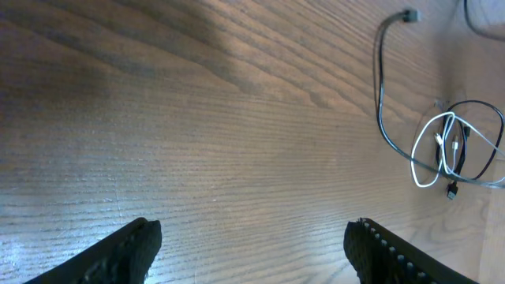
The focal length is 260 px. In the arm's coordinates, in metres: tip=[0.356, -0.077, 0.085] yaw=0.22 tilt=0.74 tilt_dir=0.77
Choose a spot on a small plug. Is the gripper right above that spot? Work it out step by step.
Small plug: pixel (411, 13)
Going straight down, the gripper lands at: (164, 181)
Offset right in the picture ~ 0.343 m
Offset up in the picture ~ 0.192 m
Picture right, in the arm's axes = (cos(yaw), sin(yaw)) = (cos(0.22), sin(0.22)) = (0.976, 0.218)
Picture up, in the arm's axes = (-sin(yaw), cos(yaw)) = (-0.218, 0.976)
Move = offset right * picture right + offset up * picture up = 0.343 * (0.976, 0.218) + 0.192 * (-0.218, 0.976) = (0.293, 0.262) m
New position = tip + move = (0.356, -0.077) + (0.293, 0.262) = (0.649, 0.185) m
Length of the move = sqrt(0.293**2 + 0.262**2) = 0.393 m
Lined up (within 0.02 m)? 0.393 >= 0.02, so no
